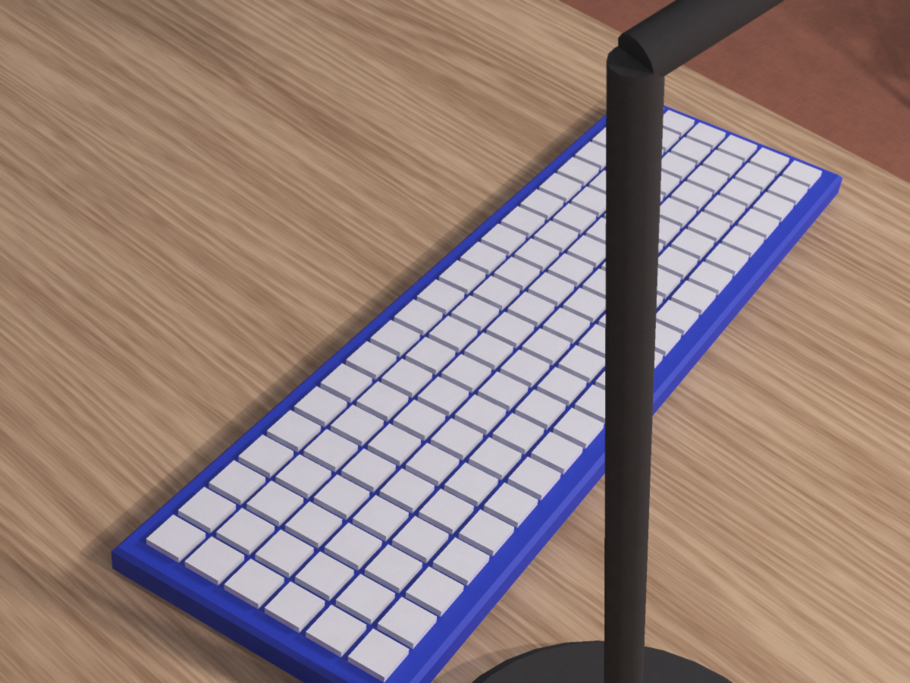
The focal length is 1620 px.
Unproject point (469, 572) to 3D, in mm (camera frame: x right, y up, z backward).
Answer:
(5, -89, -624)

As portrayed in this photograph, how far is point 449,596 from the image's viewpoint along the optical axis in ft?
2.015

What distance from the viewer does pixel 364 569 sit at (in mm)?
625

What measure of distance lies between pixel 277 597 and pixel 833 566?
231mm

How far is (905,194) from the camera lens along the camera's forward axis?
0.884 meters

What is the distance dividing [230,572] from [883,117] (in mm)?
2046

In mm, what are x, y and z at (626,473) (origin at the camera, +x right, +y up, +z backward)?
(44, -34, -415)

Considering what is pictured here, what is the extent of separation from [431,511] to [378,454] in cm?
4.0

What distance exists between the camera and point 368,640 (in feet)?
1.952

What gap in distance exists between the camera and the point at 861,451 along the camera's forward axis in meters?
0.723

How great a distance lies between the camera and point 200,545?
62.6 cm

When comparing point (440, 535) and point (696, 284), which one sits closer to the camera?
point (440, 535)

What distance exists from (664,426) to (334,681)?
0.213 metres

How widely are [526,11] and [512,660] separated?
1.700 feet

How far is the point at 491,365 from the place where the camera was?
28.35 inches

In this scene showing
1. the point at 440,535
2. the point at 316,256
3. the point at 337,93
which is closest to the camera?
the point at 440,535

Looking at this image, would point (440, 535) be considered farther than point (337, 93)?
No

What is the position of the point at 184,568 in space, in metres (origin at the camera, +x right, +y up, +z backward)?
(-0.103, -0.087, -0.617)

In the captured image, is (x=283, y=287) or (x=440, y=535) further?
(x=283, y=287)

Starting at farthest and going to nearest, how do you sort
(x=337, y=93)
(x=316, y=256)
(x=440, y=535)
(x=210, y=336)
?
(x=337, y=93)
(x=316, y=256)
(x=210, y=336)
(x=440, y=535)

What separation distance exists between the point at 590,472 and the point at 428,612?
0.354 ft

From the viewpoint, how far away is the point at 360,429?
0.680 metres

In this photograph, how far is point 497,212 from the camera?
81.2 centimetres
